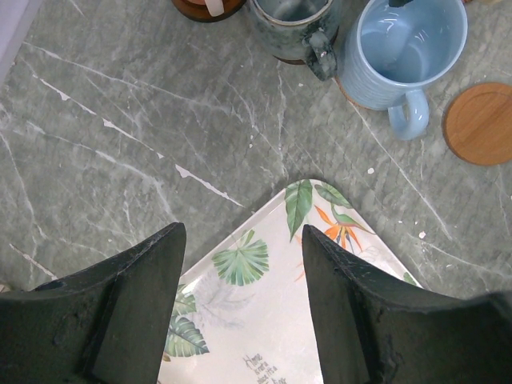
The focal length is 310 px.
**A robot computes the horizontal offset from the light blue cup located at (398, 50) to the dark grey cup located at (296, 30) in image pixels, with x increasing rightward. Is that offset positive or negative?**
negative

**If columns are counted from the image's left edge, is the dark grey cup located at (296, 30)'s column number minus the light blue cup located at (398, 50)'s negative or positive?**
negative

